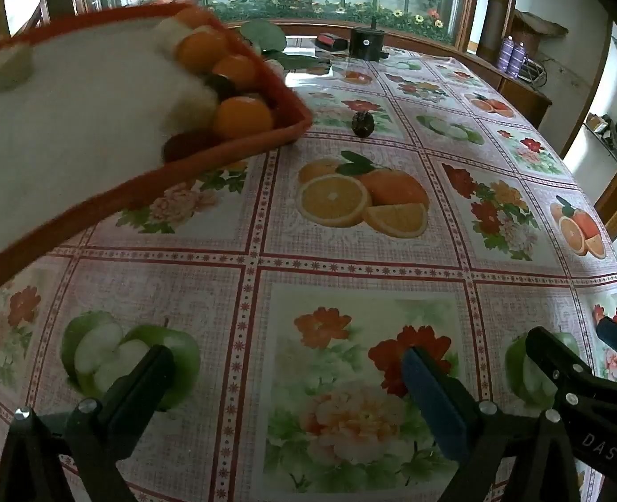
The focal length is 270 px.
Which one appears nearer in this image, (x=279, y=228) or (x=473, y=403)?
(x=473, y=403)

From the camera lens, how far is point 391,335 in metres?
0.118

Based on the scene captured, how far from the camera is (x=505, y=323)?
0.404ft

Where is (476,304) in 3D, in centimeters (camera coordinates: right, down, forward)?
(9.4, 2.8, 13.0)

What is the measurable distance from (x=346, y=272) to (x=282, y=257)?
0.108 ft

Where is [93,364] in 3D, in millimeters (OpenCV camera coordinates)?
(-105, 54, 94)

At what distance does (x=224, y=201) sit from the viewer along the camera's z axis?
6.26 inches

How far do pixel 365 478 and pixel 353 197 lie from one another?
15.2cm

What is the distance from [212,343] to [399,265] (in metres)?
0.101

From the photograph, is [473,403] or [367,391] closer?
[473,403]

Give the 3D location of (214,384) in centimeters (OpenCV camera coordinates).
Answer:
(-3.9, 5.6, 9.9)

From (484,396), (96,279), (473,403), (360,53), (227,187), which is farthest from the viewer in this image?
(360,53)

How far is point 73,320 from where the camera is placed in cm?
10.6

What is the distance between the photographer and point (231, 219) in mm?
151

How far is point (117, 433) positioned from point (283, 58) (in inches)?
16.93

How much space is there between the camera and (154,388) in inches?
3.06

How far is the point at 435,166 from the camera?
0.199 metres

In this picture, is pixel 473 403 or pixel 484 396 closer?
pixel 473 403

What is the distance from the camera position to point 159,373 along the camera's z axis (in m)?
0.084

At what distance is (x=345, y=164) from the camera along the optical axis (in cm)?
18.8

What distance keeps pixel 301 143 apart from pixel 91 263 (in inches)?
6.73

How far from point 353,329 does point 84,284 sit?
0.152 m

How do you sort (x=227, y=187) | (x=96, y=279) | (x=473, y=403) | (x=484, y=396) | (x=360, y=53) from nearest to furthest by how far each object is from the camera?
(x=473, y=403)
(x=484, y=396)
(x=96, y=279)
(x=227, y=187)
(x=360, y=53)
